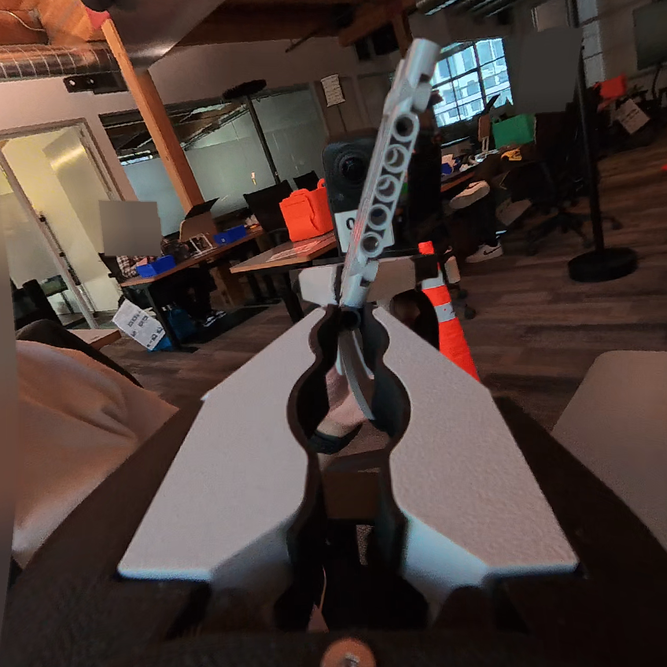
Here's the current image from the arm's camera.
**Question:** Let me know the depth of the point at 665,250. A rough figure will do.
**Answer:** 276 centimetres

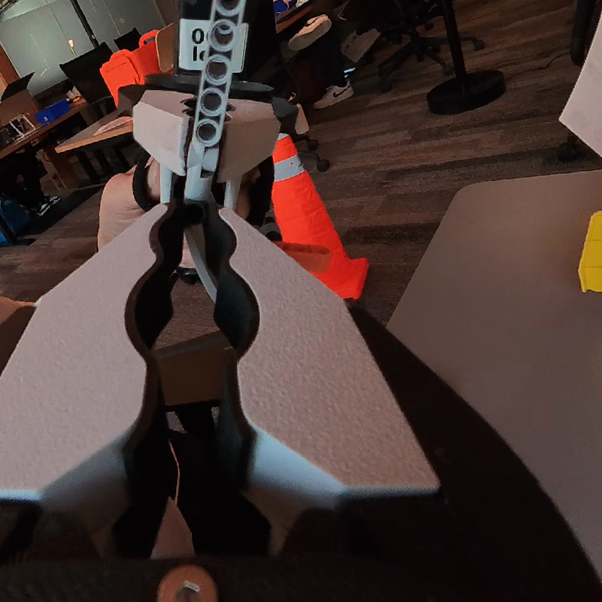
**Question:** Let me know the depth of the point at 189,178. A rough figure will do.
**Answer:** 14 centimetres

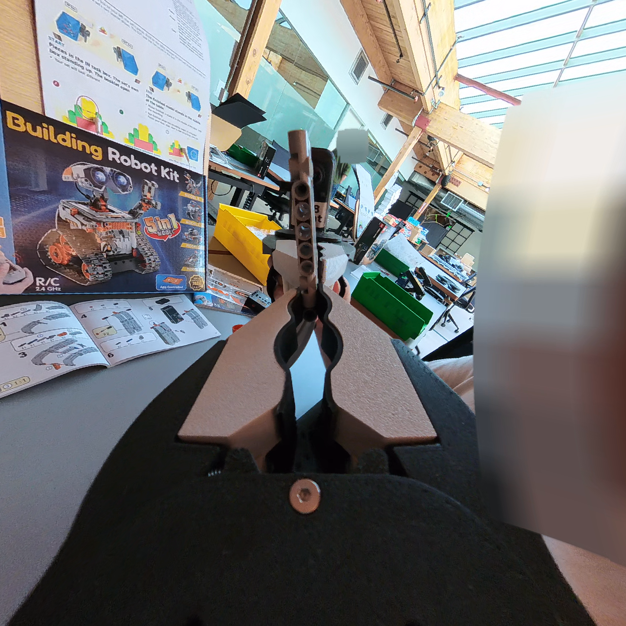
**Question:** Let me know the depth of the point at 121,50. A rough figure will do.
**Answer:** 42 centimetres

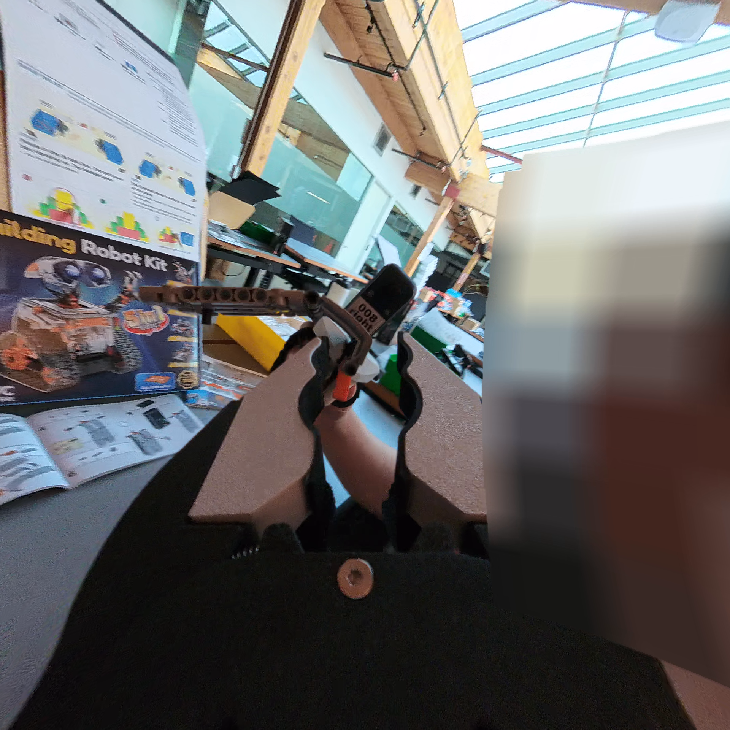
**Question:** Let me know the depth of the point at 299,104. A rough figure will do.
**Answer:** 441 centimetres

